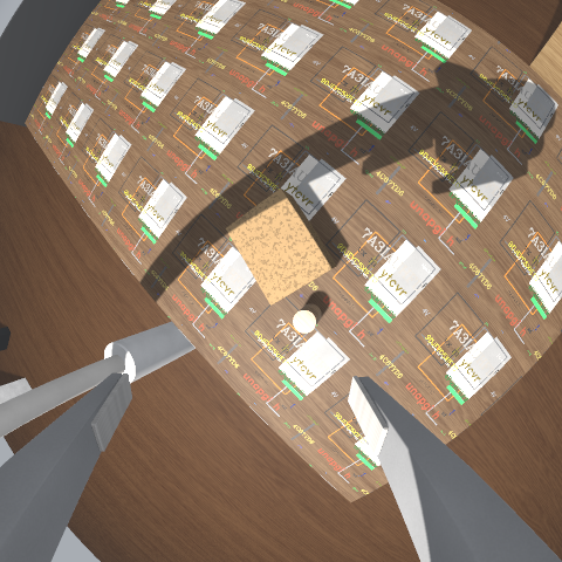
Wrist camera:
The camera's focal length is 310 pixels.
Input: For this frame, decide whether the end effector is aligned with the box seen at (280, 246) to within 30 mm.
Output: No.
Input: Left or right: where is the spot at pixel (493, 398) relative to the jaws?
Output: Right.
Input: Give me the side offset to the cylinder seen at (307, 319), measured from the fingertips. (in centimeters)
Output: Right: 8.2 cm.
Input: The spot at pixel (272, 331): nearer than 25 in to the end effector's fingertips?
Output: Yes.
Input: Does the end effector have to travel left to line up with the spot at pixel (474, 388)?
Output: No.
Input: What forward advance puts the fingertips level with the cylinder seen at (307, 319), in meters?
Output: Approx. 0.251 m.
